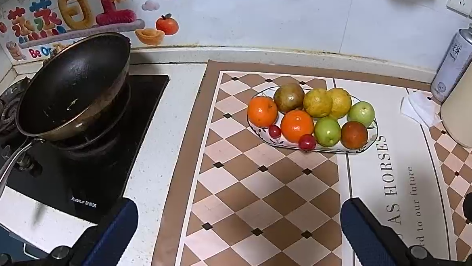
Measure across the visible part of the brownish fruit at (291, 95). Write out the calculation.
Actual size ≈ 6.2 cm
Opposite edges: (274, 102), (303, 92)
Apparent size = √((303 − 274)² + (102 − 92)²) = 31 px
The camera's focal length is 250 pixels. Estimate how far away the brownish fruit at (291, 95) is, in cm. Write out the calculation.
Distance from the camera = focal length × actual size / apparent size = 250 × 6.2 / 31 = 50.0 cm
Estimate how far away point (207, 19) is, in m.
0.56
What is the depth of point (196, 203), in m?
0.42
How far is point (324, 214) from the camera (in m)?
0.39
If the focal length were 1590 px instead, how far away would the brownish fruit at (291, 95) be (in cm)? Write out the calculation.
Distance from the camera = focal length × actual size / apparent size = 1590 × 6.2 / 31 = 318.0 cm
